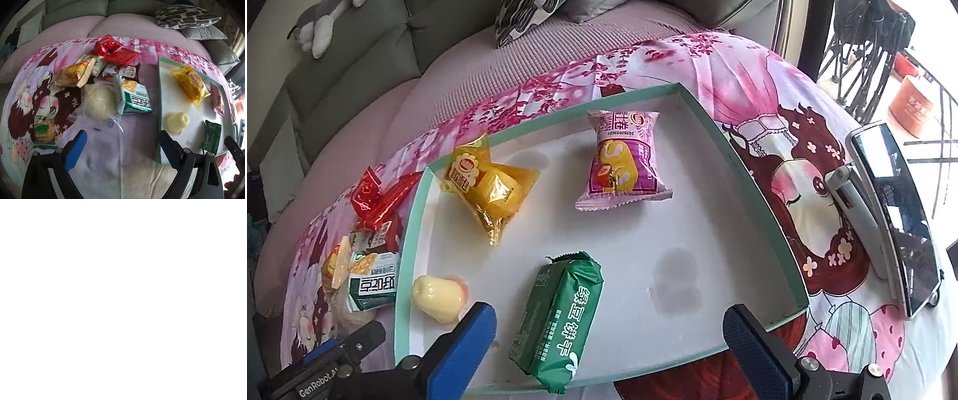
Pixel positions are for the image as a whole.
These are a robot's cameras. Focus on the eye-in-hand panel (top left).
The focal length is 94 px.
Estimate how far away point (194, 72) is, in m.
0.153
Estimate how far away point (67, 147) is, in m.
0.072
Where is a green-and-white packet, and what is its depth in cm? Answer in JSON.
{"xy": [136, 98], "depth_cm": 13.9}
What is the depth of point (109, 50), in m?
0.208
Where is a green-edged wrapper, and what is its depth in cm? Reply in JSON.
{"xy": [43, 131], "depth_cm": 12.4}
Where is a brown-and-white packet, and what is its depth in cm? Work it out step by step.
Pixel: (122, 72)
Endpoints: (102, 71), (138, 72)
Apparent span = √((138 - 102)² + (72 - 71)²) = 36 px
Actual span ≈ 7.1 cm
Depth = focal length · actual span / apparent span = 94 · 7.1 / 36 = 18.5 cm
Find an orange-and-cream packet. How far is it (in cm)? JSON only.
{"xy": [73, 75], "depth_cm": 14.6}
